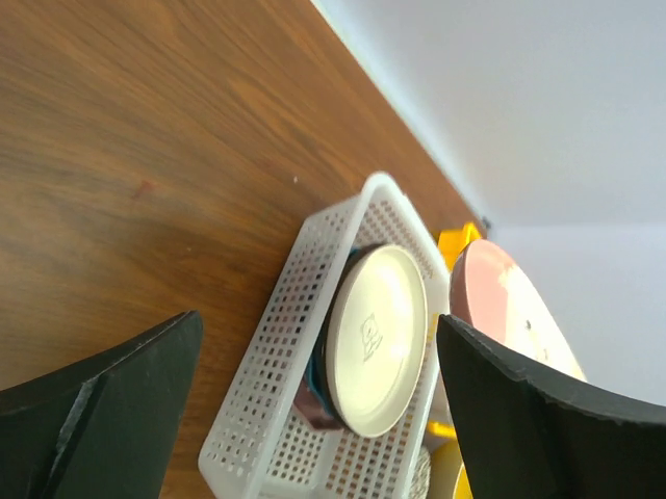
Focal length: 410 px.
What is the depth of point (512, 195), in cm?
90.8
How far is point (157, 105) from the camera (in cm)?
32.0
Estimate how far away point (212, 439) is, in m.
0.349
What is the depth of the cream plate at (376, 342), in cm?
40.6
